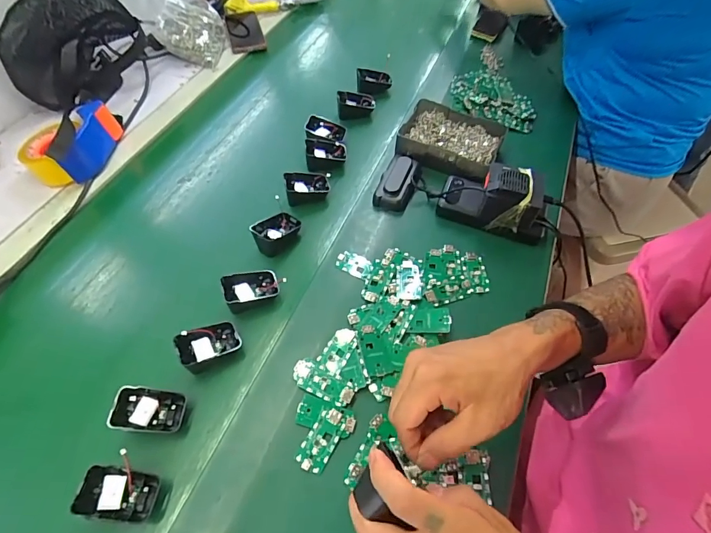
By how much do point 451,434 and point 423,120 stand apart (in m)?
0.56

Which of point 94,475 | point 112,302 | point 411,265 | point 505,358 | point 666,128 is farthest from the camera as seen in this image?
point 666,128

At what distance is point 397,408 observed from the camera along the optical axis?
30.1 centimetres

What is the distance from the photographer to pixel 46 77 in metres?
0.76

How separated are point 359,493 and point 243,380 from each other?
234 millimetres

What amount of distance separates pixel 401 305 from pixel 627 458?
10.61 inches

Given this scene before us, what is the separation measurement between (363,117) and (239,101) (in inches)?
10.84

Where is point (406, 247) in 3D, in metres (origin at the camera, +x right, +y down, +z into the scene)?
(0.073, -0.027, 0.578)

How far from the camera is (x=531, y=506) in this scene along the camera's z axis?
46.2 cm

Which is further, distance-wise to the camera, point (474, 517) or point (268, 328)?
point (268, 328)

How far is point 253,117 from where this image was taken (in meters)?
0.77

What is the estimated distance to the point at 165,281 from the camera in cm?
72.9

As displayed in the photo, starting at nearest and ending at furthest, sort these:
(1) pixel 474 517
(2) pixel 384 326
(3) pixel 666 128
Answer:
(1) pixel 474 517 < (2) pixel 384 326 < (3) pixel 666 128

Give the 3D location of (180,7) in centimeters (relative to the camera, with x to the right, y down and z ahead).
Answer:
(-37.1, -55.1, 86.3)

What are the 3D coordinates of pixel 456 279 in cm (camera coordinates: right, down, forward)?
(13.6, 1.7, 54.7)

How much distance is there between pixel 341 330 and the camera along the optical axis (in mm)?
487

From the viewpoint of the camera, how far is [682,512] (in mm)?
264

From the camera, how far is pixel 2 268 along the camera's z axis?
0.57 meters

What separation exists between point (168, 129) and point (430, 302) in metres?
0.62

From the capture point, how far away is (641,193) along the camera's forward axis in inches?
32.25

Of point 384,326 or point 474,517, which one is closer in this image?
point 474,517

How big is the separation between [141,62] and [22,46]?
7.95 inches

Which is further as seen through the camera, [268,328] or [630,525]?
[268,328]
